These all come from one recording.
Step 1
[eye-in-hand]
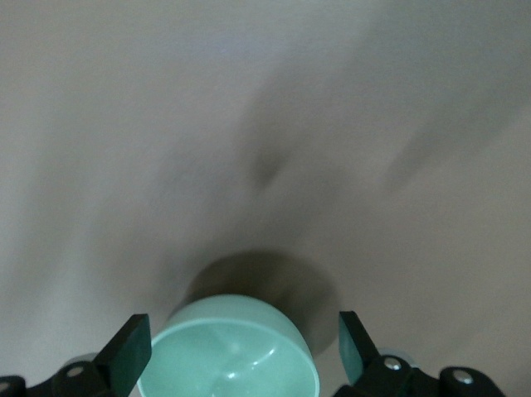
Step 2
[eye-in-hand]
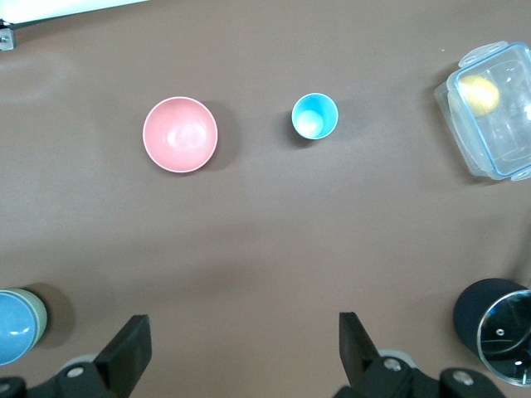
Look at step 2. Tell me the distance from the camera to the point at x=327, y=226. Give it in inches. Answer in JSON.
{"value_in": 24.7}

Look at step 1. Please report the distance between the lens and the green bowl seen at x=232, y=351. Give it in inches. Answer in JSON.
{"value_in": 10.6}

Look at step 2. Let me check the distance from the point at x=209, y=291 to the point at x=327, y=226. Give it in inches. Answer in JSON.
{"value_in": 10.6}

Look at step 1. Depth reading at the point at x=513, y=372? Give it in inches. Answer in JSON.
{"value_in": 11.2}

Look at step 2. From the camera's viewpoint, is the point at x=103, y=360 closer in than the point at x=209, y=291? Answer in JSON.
{"value": true}

